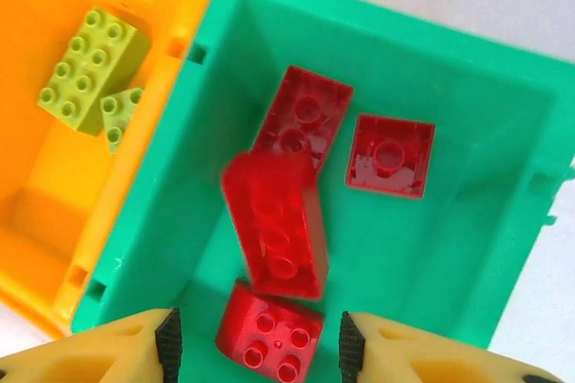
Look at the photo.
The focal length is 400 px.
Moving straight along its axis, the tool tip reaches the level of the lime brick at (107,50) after 15.2 centimeters.
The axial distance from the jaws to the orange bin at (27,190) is 14.2 centimeters.
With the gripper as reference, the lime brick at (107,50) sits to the left.
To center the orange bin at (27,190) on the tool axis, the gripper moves 13.9 centimeters to the left and 3.8 centimeters down.
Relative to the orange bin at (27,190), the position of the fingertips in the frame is lower.
